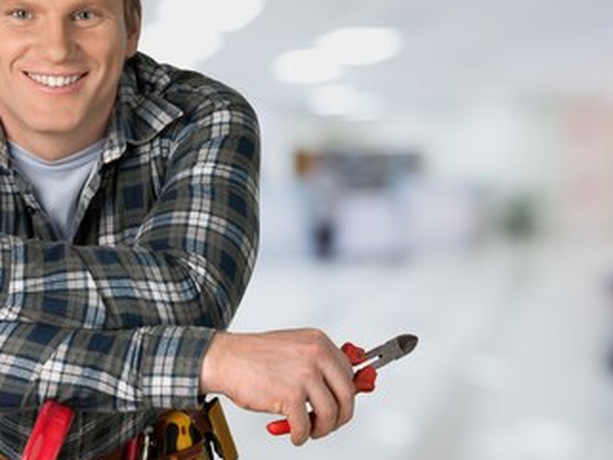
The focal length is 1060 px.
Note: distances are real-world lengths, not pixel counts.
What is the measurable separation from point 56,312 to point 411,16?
27.2ft

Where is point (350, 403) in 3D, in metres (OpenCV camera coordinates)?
(0.04, 0.17, 1.08)

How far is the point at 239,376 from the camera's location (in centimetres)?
105

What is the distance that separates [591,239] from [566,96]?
8.54 feet

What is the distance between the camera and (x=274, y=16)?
26.0 ft

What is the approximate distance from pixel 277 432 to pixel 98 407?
0.19 metres

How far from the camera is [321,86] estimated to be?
1346cm

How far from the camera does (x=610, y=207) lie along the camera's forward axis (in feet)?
65.9

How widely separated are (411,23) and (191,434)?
27.6ft

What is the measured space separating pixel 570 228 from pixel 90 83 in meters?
19.6

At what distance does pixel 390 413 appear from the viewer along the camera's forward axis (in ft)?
20.0

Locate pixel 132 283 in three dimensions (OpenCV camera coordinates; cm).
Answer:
(-18, 6, 110)

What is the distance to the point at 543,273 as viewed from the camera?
1428 centimetres

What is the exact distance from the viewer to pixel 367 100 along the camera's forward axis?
16.9 metres

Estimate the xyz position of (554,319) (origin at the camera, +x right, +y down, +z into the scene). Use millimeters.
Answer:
(2258, 817, 9947)

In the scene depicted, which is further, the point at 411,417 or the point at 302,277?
the point at 302,277

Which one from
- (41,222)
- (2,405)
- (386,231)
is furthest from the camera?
(386,231)

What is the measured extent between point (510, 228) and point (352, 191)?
487 centimetres

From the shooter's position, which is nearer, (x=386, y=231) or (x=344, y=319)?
(x=344, y=319)

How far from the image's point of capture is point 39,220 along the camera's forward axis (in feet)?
4.21

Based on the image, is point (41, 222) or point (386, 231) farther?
point (386, 231)

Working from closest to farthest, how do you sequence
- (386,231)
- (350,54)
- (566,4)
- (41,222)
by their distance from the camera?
(41,222) → (566,4) → (350,54) → (386,231)

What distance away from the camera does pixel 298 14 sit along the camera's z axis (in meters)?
8.04
